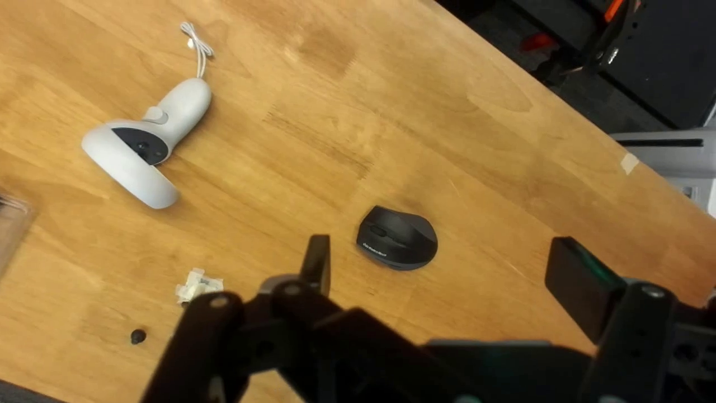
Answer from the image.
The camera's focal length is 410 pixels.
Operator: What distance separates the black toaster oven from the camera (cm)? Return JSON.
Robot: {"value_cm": null}
Operator: Work out how far the surface at (291, 42) is from the camera's viewpoint. Answer in cm. Return JSON.
Robot: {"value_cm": 45.5}
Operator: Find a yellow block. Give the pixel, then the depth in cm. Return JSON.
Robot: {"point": null, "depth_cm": null}
